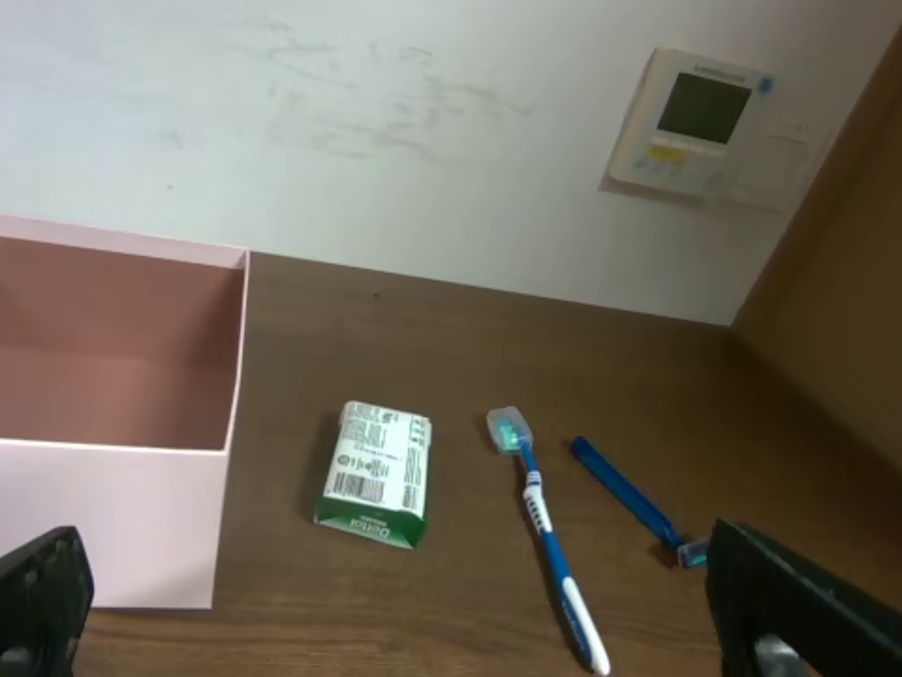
Along the tool axis, the box at (14, 346) sits beyond the tool tip by 28.3 centimetres.
The sideways correction needed to align the end effector with the box at (14, 346) is 24.1 centimetres to the left.
